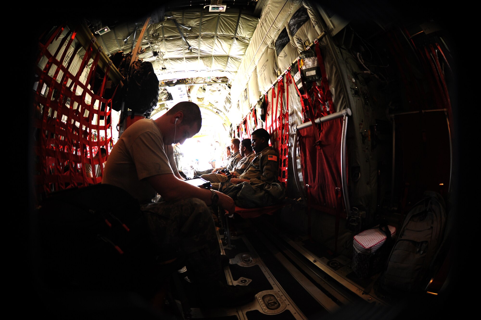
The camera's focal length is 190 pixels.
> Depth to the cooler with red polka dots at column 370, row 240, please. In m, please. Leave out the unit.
1.129
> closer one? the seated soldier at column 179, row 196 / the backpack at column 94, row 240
backpack
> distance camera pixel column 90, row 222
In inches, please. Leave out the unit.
27.7
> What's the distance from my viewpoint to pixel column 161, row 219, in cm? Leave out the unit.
91.2
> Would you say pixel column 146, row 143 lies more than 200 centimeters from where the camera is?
no
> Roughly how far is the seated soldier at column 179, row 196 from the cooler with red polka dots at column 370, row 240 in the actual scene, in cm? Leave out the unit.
113.5
